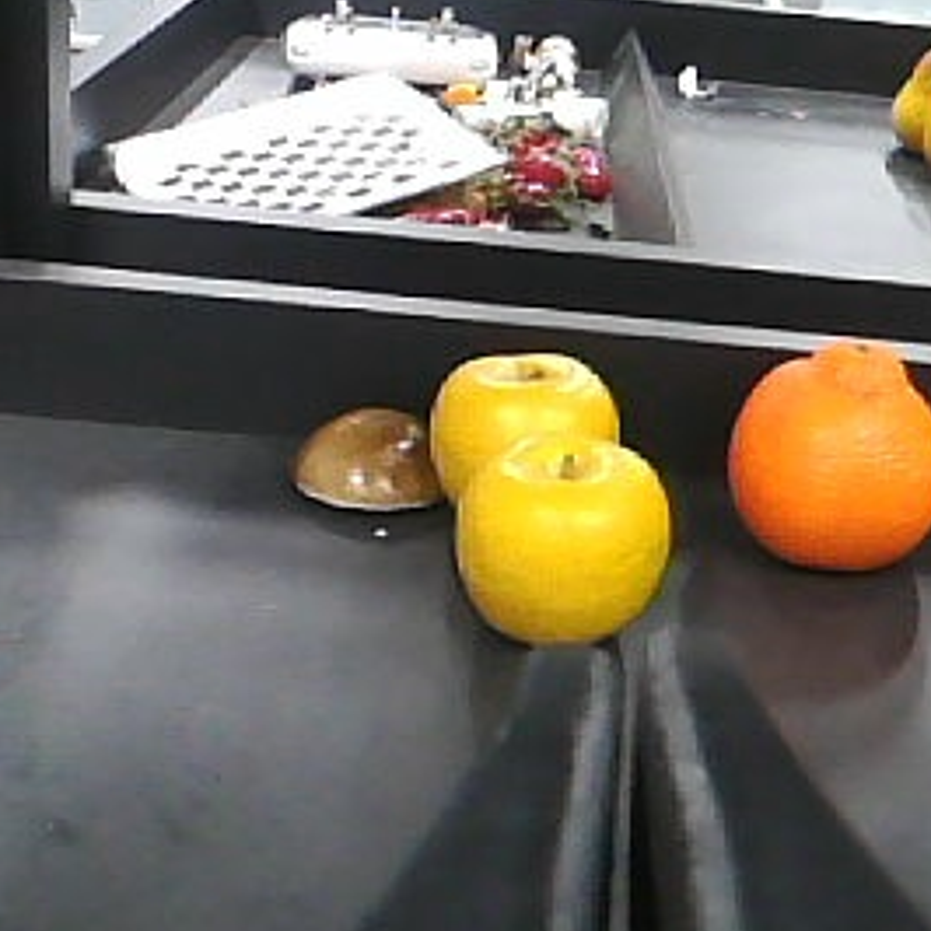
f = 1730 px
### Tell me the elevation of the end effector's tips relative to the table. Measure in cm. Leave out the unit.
28.6

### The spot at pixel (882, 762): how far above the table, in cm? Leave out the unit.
0.0

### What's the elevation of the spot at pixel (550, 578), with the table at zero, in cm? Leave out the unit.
3.5

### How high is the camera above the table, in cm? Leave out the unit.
35.8

